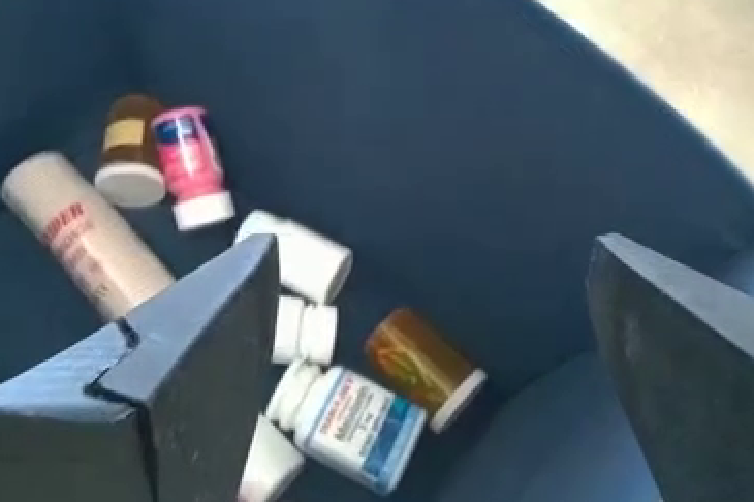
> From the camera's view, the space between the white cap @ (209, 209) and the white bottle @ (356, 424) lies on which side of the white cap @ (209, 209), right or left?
Right
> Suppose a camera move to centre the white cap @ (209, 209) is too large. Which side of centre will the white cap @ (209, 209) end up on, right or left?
Right
